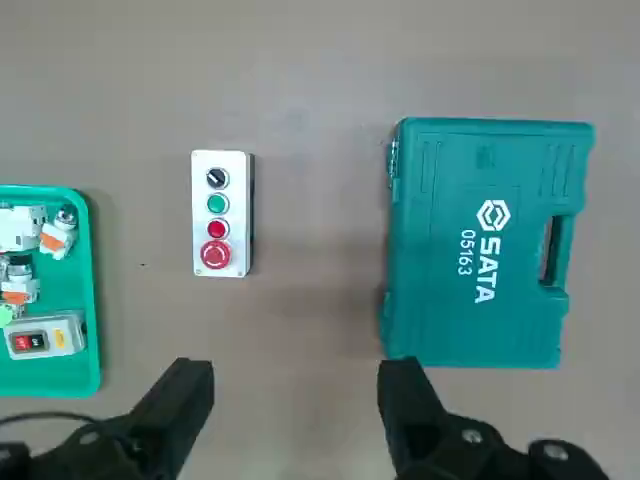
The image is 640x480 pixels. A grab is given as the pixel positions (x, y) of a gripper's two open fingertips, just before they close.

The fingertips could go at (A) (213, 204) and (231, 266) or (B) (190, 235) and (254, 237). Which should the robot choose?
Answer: B

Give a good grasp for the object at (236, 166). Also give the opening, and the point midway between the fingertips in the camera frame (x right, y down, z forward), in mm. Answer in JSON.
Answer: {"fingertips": [[191, 224], [253, 232]], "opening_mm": 86, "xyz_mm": [-137, -21, 530]}

